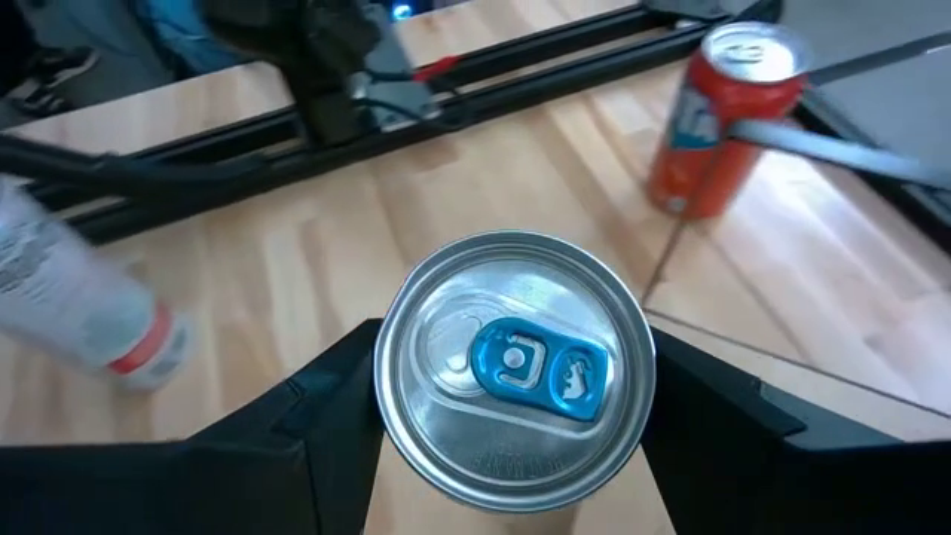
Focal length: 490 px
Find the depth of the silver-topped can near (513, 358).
Maybe 3.5 in.

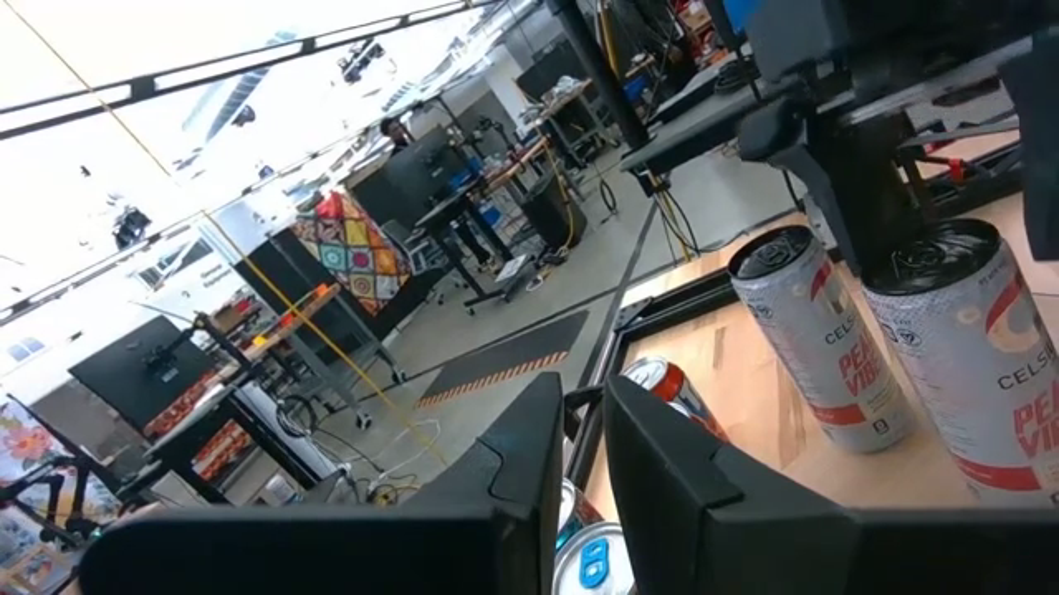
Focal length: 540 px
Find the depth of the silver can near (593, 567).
Maybe 9.6 in.

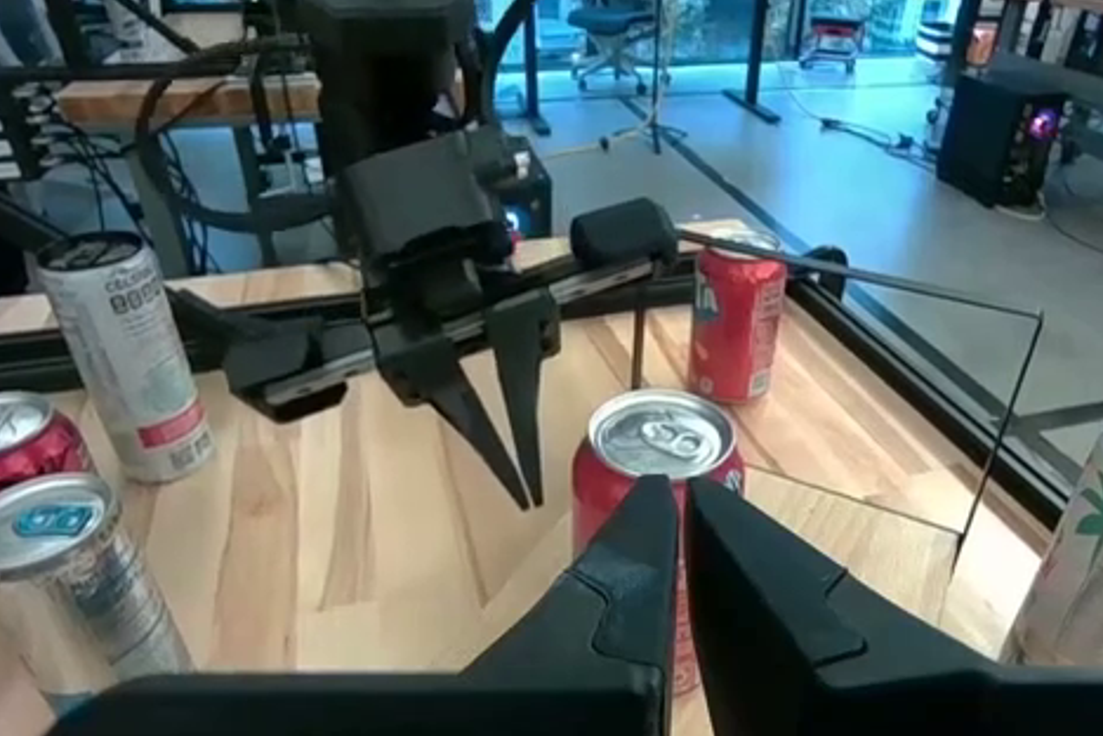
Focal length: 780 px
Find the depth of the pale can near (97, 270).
Maybe 16.7 in.

